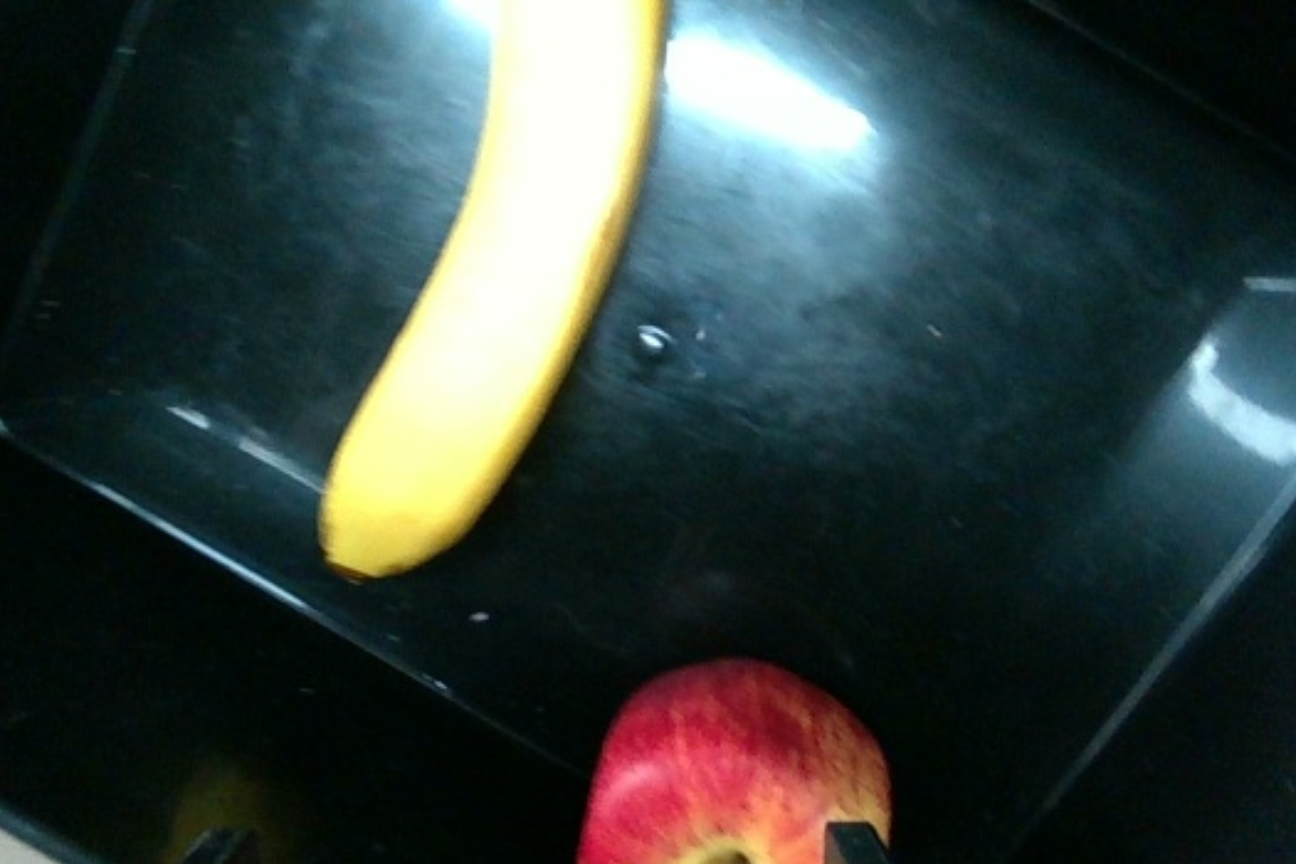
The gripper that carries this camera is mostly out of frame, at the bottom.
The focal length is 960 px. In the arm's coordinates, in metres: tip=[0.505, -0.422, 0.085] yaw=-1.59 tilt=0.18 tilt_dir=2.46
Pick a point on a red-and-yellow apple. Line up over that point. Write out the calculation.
Red-and-yellow apple: pixel (734, 833)
Spot straight below the gripper: (606, 643)
Error right in the image: about 0.032 m
Error up in the image: about -0.015 m
Image right, in the arm's axes = (cos(yaw), sin(yaw)) = (cos(-1.59), sin(-1.59)) = (-0.019, -1.000)
Image up, in the arm's axes = (-sin(yaw), cos(yaw)) = (1.000, -0.019)
Move = error right * image right + error up * image up = 0.032 * (-0.019, -1.000) + (-0.015) * (1.000, -0.019) = (-0.016, -0.032) m
Target = tip + move = (0.505, -0.422) + (-0.016, -0.032) = (0.489, -0.454) m
Length of the move = sqrt((-0.016)^2 + (-0.032)^2) = 0.036 m
Lined up before moving (within 0.02 m)? 0.036 >= 0.02, so no
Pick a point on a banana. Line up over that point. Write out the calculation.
Banana: pixel (512, 253)
Spot straight below the gripper: (606, 643)
Error right in the image: about -0.015 m
Error up in the image: about 0.100 m
Image right, in the arm's axes = (cos(yaw), sin(yaw)) = (cos(-1.59), sin(-1.59)) = (-0.019, -1.000)
Image up, in the arm's axes = (-sin(yaw), cos(yaw)) = (1.000, -0.019)
Move = error right * image right + error up * image up = -0.015 * (-0.019, -1.000) + 0.100 * (1.000, -0.019) = (0.100, 0.013) m
Target = tip + move = (0.505, -0.422) + (0.100, 0.013) = (0.605, -0.409) m
Length of the move = sqrt(0.100^2 + 0.013^2) = 0.101 m
Lined up before moving (within 0.02 m)? 0.101 >= 0.02, so no
